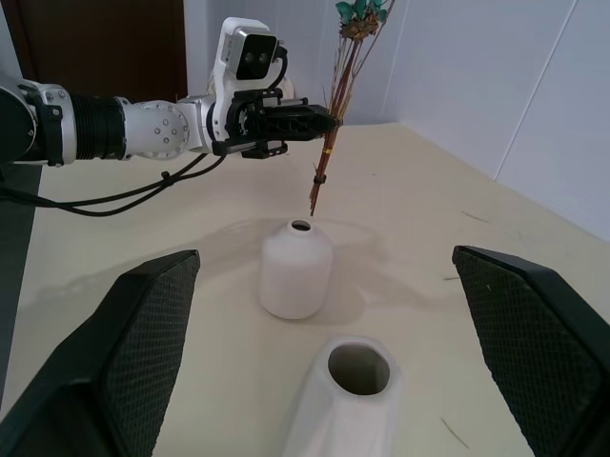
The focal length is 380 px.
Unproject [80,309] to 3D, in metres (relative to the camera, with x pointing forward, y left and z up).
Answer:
(0.369, 0.218, -0.082)

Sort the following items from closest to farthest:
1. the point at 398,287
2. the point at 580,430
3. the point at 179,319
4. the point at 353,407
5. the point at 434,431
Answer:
the point at 580,430 < the point at 179,319 < the point at 353,407 < the point at 434,431 < the point at 398,287

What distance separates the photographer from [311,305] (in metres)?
0.39

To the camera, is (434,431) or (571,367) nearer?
(571,367)

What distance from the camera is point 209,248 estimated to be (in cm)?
46.7

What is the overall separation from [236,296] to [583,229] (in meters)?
0.63

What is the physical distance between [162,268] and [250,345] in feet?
0.98

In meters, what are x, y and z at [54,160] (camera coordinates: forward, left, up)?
(0.311, 0.205, 0.056)

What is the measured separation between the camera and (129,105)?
348 mm

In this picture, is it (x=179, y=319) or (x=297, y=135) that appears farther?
(x=297, y=135)

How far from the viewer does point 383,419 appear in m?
0.20

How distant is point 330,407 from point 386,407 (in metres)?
0.03

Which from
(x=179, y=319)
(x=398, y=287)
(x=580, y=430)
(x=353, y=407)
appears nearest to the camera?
(x=580, y=430)

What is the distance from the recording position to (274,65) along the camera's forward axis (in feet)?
1.19

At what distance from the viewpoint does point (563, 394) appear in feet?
0.21

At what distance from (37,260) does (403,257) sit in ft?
1.46

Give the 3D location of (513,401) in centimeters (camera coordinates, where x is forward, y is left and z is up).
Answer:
(7.6, -4.4, -3.6)

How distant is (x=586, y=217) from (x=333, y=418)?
676mm

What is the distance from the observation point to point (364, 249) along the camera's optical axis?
514 millimetres

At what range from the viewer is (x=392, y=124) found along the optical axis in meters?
1.03

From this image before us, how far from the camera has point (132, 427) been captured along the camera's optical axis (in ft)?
0.21

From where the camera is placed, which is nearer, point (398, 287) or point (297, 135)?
point (297, 135)

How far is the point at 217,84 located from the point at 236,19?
5.8 centimetres
